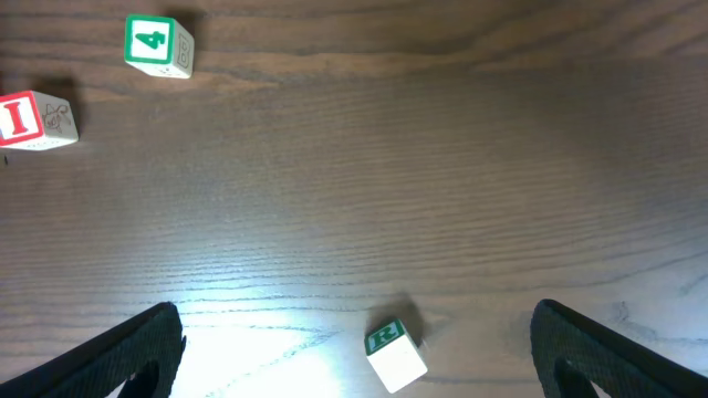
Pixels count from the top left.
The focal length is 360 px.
I'm trying to aim at the butterfly block at (38, 125) — tell me the sideways and up/down shift. (Unit: inches) Use signs: + is left and up. Answer: 7.6, 0.8
After going 3 in forward, am I still short of the butterfly block at (38, 125)? Answer: yep
